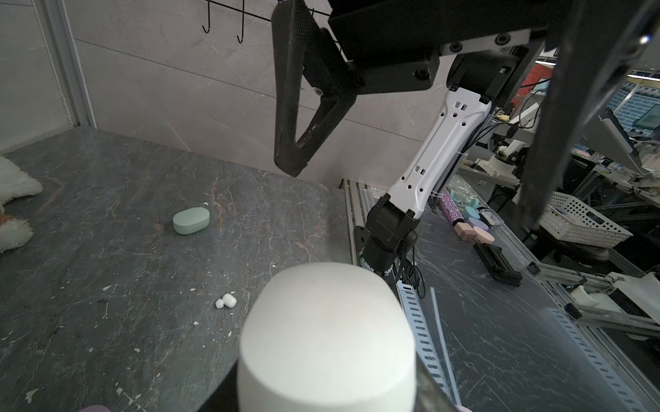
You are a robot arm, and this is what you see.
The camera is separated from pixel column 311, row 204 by 23.4 in.
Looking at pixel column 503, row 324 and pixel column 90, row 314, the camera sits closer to pixel column 90, row 314.
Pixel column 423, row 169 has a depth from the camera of 14.4 in.
